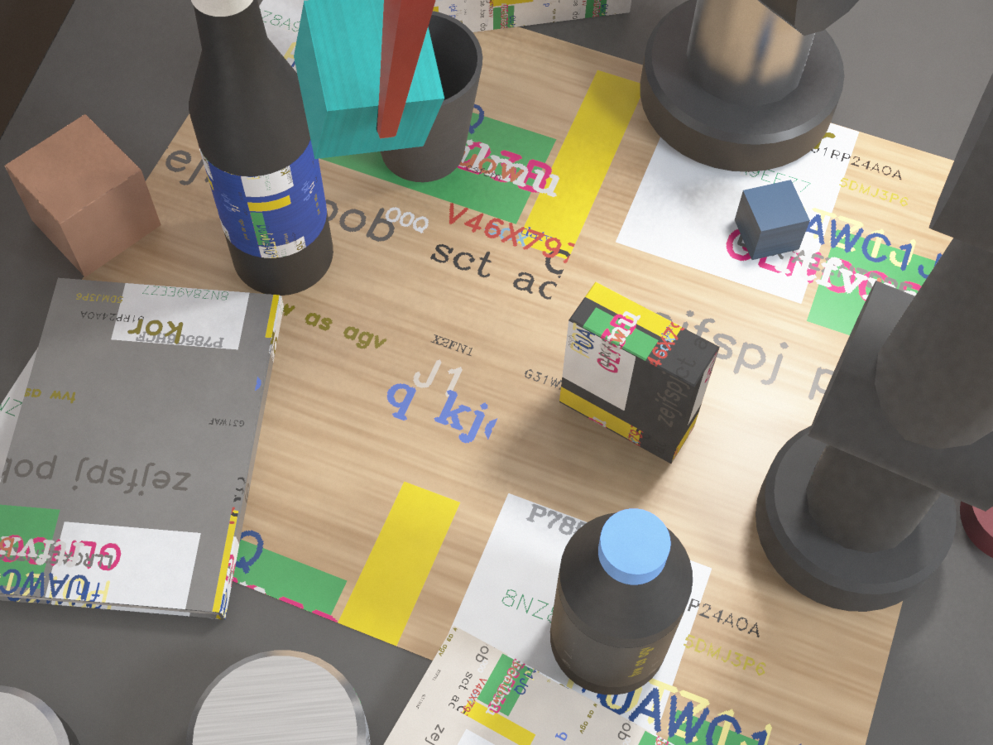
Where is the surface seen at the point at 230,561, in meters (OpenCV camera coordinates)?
(-0.138, 0.098, 0.694)

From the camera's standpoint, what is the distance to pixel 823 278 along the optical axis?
79.6 centimetres

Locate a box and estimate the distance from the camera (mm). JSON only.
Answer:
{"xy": [635, 372], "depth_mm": 678}

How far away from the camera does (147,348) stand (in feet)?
2.471

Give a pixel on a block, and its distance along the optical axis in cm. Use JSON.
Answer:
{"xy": [353, 80], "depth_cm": 53.2}

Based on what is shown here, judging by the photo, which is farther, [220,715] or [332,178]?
[332,178]

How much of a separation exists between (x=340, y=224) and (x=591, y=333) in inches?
8.27

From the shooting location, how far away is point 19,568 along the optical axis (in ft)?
2.265

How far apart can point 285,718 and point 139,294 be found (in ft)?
0.891

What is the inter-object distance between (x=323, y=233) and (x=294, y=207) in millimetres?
49

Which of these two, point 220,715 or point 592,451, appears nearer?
point 220,715

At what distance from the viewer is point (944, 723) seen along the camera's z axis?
671 millimetres

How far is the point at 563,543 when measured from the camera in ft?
2.340

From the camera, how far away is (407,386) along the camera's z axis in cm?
75.8

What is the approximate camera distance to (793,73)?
800 millimetres

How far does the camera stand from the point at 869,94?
0.864m

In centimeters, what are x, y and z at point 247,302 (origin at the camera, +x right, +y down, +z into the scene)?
(-14.3, -4.0, 76.9)

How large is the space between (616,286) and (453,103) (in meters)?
0.144

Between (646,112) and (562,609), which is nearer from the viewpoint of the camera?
(562,609)
